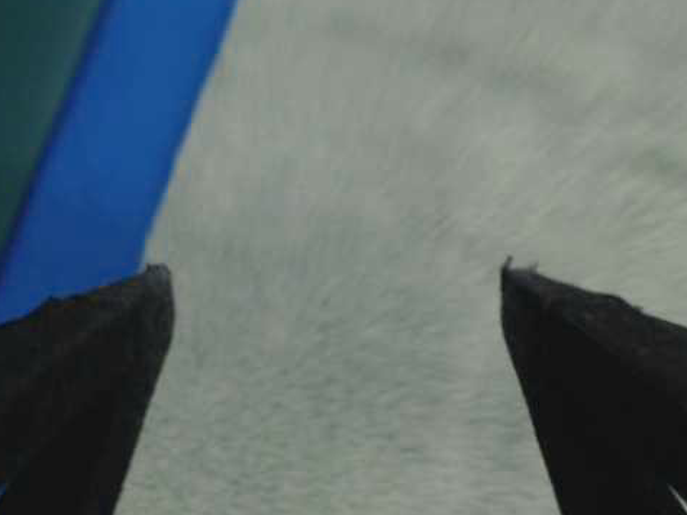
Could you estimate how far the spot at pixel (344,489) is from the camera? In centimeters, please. 22.0cm.
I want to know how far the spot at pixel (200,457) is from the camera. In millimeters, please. 231mm.
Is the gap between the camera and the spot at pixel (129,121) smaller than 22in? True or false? True.
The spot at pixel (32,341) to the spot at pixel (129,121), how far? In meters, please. 0.150m.
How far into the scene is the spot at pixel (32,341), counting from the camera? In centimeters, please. 11.9cm.
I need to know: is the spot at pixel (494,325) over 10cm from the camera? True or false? True.
